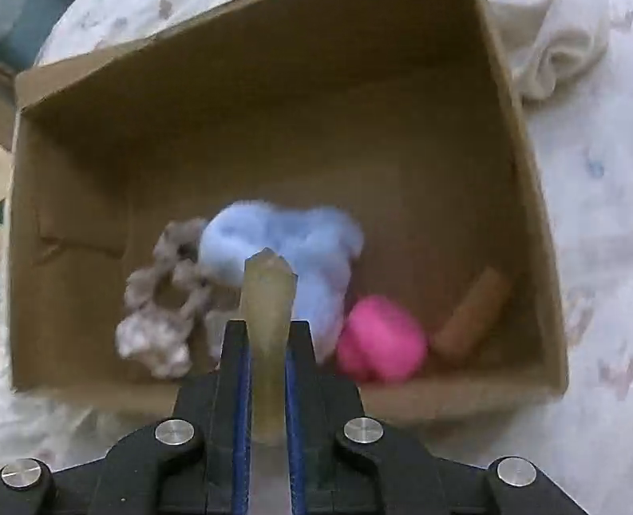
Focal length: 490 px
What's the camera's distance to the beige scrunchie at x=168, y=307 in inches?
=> 12.7 inches
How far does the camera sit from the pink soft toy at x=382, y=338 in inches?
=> 9.0 inches
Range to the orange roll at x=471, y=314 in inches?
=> 9.5 inches
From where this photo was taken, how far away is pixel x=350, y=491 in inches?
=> 2.8 inches
